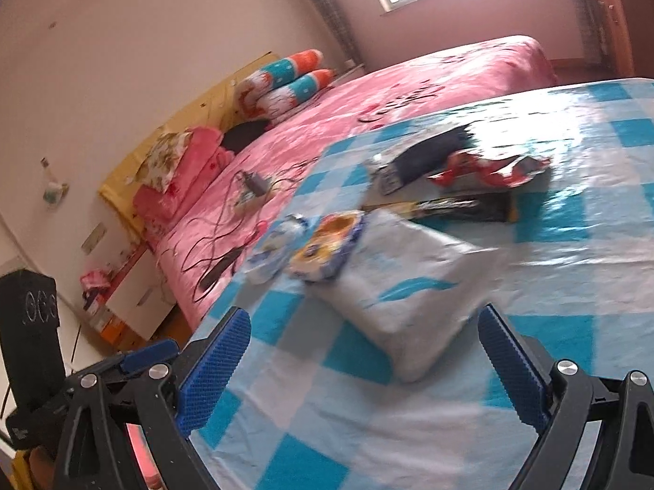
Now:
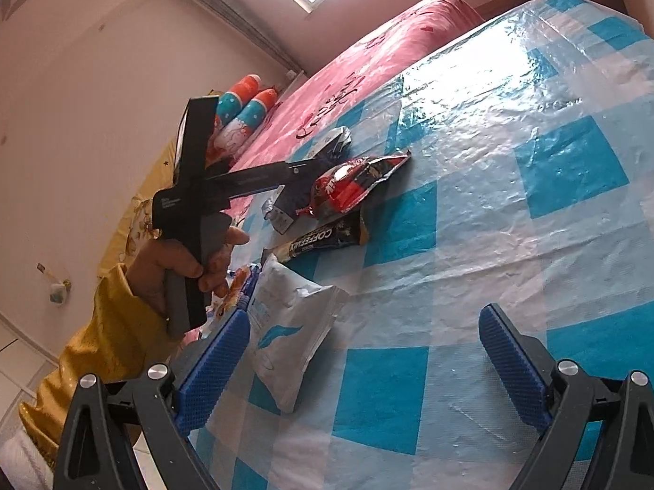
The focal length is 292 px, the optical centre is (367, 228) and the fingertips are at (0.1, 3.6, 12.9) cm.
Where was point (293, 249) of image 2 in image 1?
[421, 209]
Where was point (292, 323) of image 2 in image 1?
[446, 278]
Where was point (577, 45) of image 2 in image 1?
out of view
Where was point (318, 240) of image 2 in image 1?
[457, 207]
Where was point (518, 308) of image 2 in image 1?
out of view
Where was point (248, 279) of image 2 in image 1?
[356, 226]
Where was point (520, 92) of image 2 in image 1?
[640, 146]
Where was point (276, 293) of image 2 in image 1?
[409, 245]
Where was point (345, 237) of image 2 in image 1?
[491, 212]
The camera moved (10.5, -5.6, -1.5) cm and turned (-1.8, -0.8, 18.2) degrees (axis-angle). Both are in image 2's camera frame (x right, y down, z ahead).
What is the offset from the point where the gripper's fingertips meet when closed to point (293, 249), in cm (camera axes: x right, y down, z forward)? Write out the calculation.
Same point in image 1: (421, 209)
Lens distortion: small
Corrected for the turn = (421, 209) rotated by (1.8, 0.8, -18.2) degrees = (415, 183)
Shift in x = 415 - 293 = 122 px
Pixels from centre = 415 - 367 = 48 px
Depth = (focal length · move right - pixels from centre · move ahead) / shift = (292 · 10.5 - 48 · (-1.5)) / 122 = (3066 - (-72)) / 122 = 3138 / 122 = 25.7 cm
Right of the camera = (x - centre x) · depth / focal length = (293 - 367) · 25.7 / 292 = -6.5 cm
Down from the camera = (y - centre y) · depth / focal length = (249 - 228) · 25.7 / 292 = 1.8 cm
From the fingertips = (right, down, depth) - fingertips = (-6.5, 1.8, 25.7) - (0.1, 3.6, 12.9) = (-6.6, -1.8, 12.8) cm
Between the fingers? no
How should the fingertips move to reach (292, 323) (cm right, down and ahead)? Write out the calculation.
Same point in image 1: (446, 278)
Lens distortion: small
Corrected for the turn = (446, 278) rotated by (1.8, 0.8, -18.2) degrees = (460, 241)
Shift in x = 460 - 292 = 168 px
Pixels from centre = 460 - 367 = 93 px
Depth = (focal length · move right - pixels from centre · move ahead) / shift = (292 · 10.5 - 93 · (-1.5)) / 168 = (3066 - (-139.5)) / 168 = 3205.5 / 168 = 19.1 cm
Right of the camera ≈ -5.2 cm
Down from the camera ≈ 6.7 cm
From the fingertips = (right, down, depth) - fingertips = (-5.2, 6.7, 19.1) - (0.1, 3.6, 12.9) = (-5.3, 3.1, 6.2) cm
Between the fingers? no
